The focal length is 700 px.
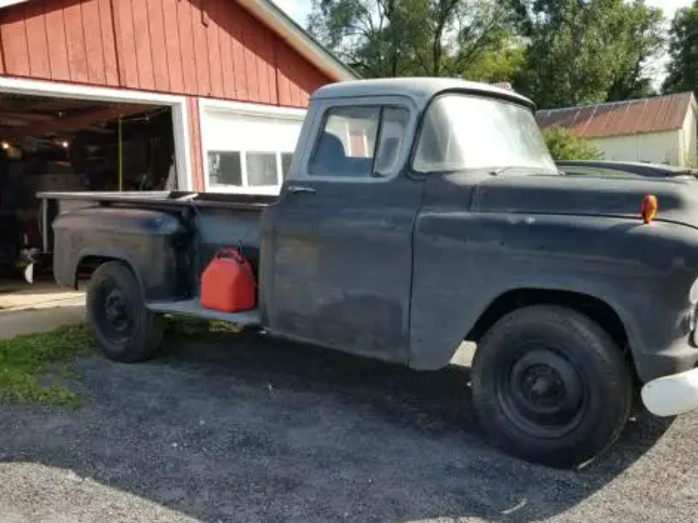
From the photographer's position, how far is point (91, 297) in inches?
251

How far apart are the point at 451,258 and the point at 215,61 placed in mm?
7458

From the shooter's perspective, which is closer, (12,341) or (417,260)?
(417,260)

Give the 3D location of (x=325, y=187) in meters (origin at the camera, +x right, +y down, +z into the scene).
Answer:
(-0.16, -0.50, 4.77)

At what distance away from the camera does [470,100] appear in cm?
478

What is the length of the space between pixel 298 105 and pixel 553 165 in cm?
729

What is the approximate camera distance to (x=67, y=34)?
8.61m

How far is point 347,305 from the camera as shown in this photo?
4.55m

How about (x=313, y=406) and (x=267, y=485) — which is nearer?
(x=267, y=485)

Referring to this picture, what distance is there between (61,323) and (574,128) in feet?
117

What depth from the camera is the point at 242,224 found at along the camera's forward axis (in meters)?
5.64

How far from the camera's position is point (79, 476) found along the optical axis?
13.0ft

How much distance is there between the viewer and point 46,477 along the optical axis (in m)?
3.96

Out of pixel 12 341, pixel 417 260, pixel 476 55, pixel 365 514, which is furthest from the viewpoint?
pixel 476 55

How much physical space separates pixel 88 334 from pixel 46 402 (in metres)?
2.02

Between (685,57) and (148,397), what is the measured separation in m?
55.8

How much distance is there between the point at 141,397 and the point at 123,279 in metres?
1.24

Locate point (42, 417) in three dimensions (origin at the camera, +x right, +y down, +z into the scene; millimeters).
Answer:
(-2107, 1070, 4915)

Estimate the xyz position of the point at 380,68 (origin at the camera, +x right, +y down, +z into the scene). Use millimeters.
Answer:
(1685, -10376, 37796)

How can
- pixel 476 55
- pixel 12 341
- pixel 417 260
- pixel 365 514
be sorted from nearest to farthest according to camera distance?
pixel 365 514 < pixel 417 260 < pixel 12 341 < pixel 476 55

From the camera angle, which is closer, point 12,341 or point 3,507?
point 3,507

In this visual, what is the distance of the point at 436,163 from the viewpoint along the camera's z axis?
4392 millimetres

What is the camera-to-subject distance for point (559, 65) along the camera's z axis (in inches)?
1772
